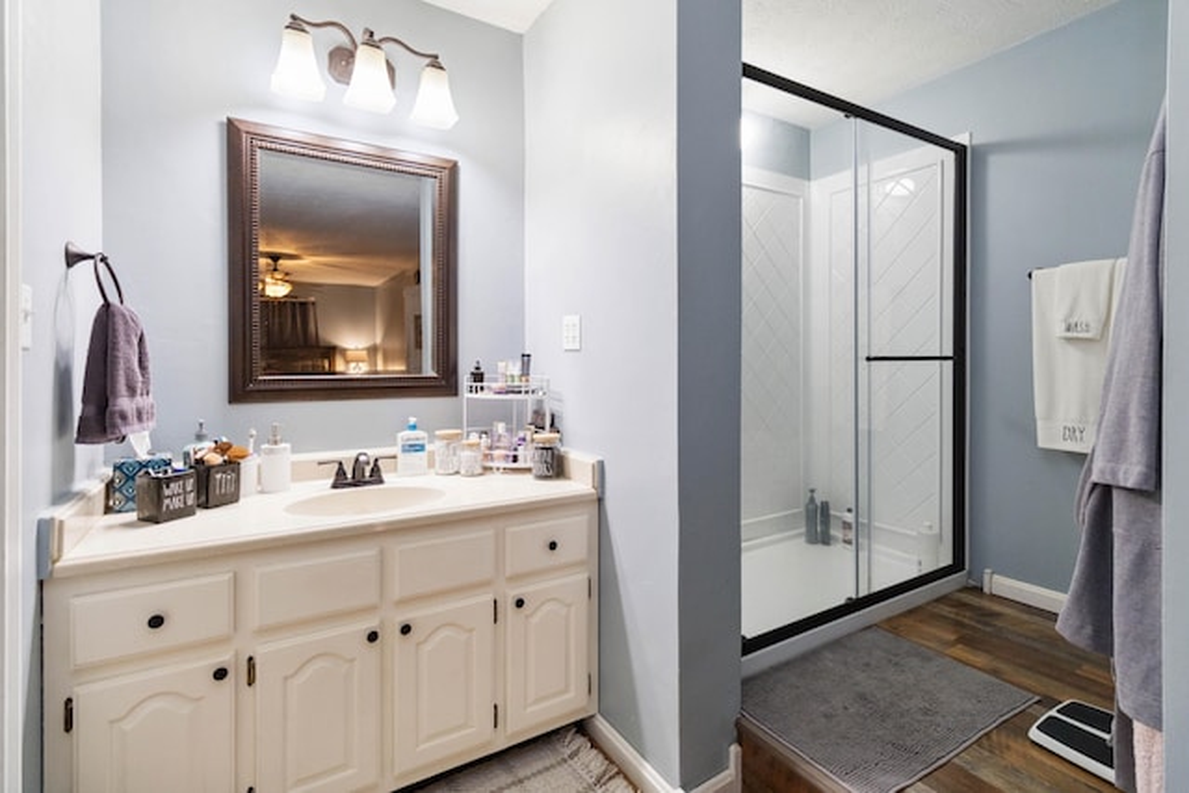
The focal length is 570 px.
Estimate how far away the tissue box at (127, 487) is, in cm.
147.5
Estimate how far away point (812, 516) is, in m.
2.90
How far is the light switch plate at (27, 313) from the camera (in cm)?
104.5
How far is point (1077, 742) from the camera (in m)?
1.53
